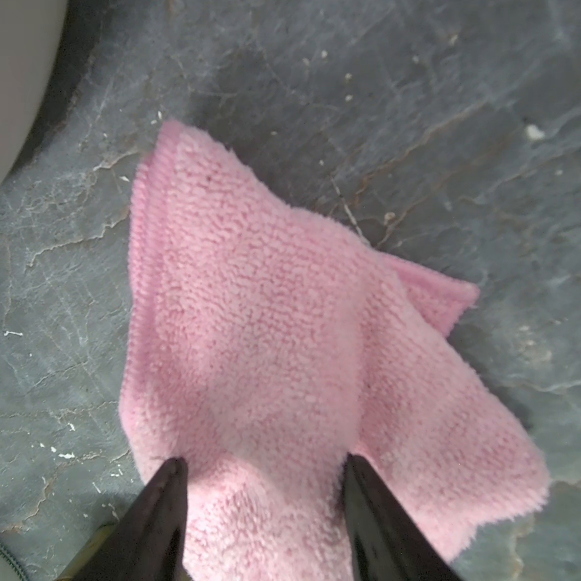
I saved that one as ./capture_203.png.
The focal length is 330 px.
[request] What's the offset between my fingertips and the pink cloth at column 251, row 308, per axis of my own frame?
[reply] 0.5 centimeters to the left, 3.8 centimeters up, 2.4 centimeters forward
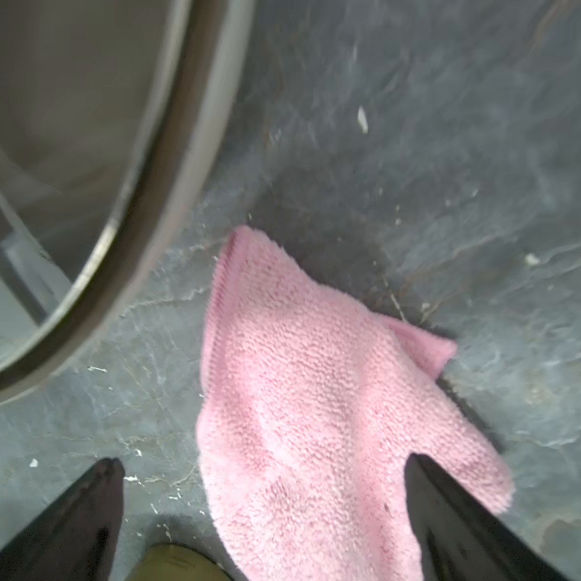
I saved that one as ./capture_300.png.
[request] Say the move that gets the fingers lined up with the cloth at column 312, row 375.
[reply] 1.8 centimeters to the right, 0.1 centimeters up
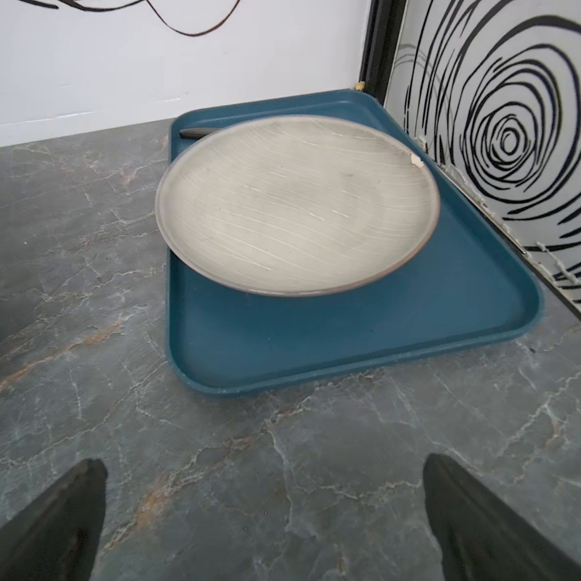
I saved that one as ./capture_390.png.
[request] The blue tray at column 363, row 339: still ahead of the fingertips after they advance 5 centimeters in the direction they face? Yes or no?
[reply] Yes
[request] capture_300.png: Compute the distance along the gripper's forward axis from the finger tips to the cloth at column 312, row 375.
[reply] ~3.9 centimeters
